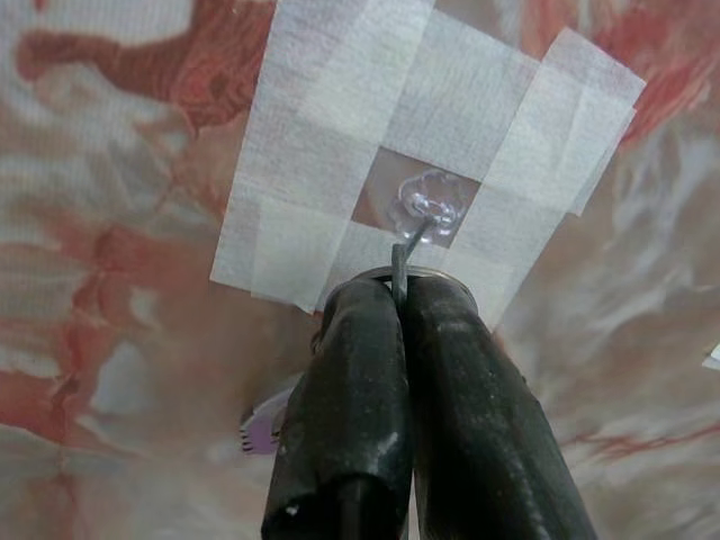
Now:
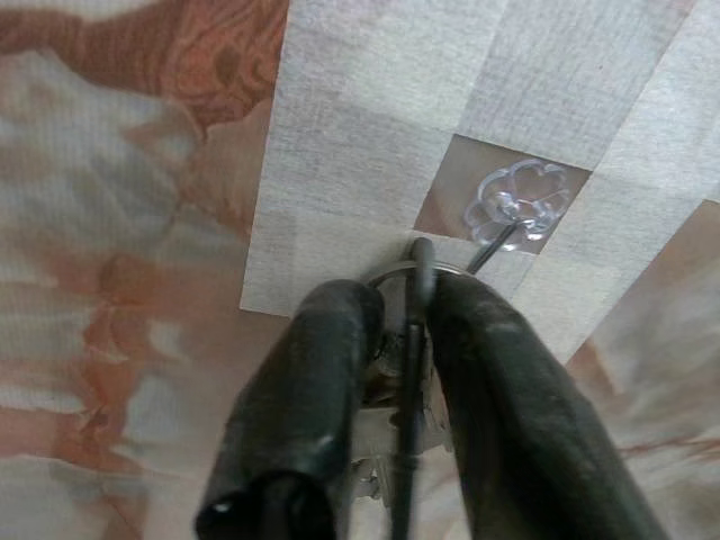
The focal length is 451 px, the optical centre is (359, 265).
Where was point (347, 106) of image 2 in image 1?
[302, 120]
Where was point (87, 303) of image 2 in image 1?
[81, 267]
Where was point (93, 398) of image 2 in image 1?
[70, 363]
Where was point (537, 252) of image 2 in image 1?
[447, 246]
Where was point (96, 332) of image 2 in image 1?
[84, 295]
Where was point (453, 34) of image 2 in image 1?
[378, 76]
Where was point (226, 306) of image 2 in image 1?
[198, 277]
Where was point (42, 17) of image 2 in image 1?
[92, 41]
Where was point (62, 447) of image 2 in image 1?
[31, 415]
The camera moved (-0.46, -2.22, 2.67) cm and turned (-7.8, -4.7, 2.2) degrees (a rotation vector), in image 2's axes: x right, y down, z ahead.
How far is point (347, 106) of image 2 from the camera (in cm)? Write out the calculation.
Same point in image 1: (302, 120)
Lens distortion: small
Without the rotation = (302, 120) rotated by (7.8, 4.7, -2.2) degrees = (330, 52)
Disparity in y = 52 - 106 = -54 px
Pixels from centre = 52 - 265 = -213 px
Depth = (focal length * move down - pixels from centre * move ahead) / disparity = (451 * (-2.22) - (-213) * 2.67) / (-54) = (-1001.22 - (-568.71)) / (-54) = -432.51 / (-54) = 8.0 cm
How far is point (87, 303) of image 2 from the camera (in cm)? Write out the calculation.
Same point in image 1: (81, 267)
Lens distortion: small
Without the rotation = (81, 267) rotated by (7.8, 4.7, -2.2) degrees = (127, 216)
Disparity in y = 216 - 303 = -87 px
Pixels from centre = 216 - 265 = -49 px
Depth = (focal length * move down - pixels from centre * move ahead) / disparity = (451 * (-2.22) - (-49) * 2.67) / (-87) = (-1001.22 - (-130.83)) / (-87) = -870.39 / (-87) = 10.0 cm
